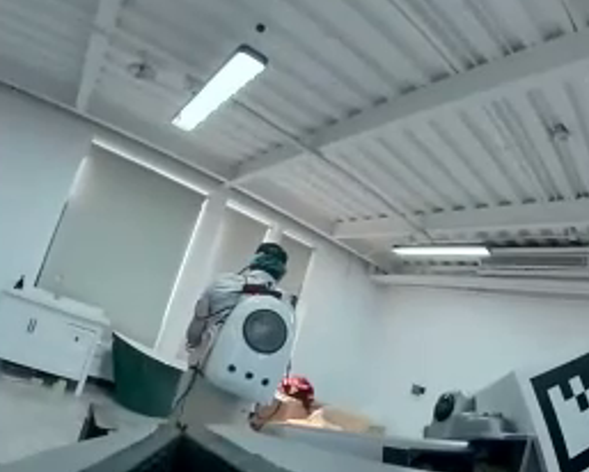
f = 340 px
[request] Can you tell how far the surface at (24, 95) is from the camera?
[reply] About 2.8 m.
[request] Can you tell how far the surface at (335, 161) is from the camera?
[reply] About 3.5 m.
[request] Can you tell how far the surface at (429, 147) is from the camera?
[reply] About 2.9 m.
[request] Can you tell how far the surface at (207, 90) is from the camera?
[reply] About 2.2 m.
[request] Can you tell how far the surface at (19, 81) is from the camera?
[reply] About 2.6 m.
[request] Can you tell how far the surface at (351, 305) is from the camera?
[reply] About 5.7 m.
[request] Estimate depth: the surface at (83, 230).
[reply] About 3.2 m.
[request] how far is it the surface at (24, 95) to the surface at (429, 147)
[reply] About 4.0 m.
